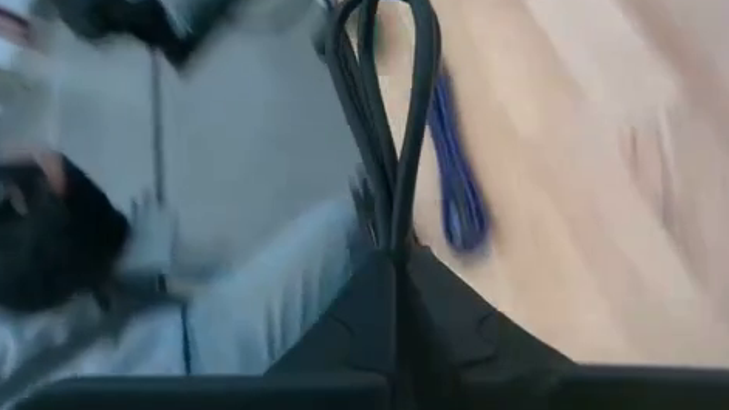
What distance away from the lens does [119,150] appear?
2797mm

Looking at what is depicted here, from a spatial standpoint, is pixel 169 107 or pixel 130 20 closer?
pixel 130 20

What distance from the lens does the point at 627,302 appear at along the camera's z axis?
0.283m

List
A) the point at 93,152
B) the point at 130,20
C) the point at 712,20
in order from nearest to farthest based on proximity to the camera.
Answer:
the point at 712,20 → the point at 130,20 → the point at 93,152

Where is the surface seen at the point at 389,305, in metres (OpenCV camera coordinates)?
(0.004, 0.015, 0.078)

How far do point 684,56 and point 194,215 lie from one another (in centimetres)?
208.0

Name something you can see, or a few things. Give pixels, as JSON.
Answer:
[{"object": "looped black cable", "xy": [381, 104]}]

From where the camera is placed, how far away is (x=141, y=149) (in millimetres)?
2611

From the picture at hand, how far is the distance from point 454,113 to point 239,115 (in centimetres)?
181.3

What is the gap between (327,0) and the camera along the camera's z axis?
1.701ft

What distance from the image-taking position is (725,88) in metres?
0.271

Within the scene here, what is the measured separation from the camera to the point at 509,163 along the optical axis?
0.346 metres

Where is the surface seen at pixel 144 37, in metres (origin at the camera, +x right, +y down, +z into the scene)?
(-0.294, -0.223, 0.648)

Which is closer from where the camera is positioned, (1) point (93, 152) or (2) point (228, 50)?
(2) point (228, 50)

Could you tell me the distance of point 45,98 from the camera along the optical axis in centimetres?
394.5

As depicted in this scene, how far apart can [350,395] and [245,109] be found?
2.117 m

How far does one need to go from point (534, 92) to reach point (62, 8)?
56.1 cm

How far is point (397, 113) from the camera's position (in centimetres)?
42.6
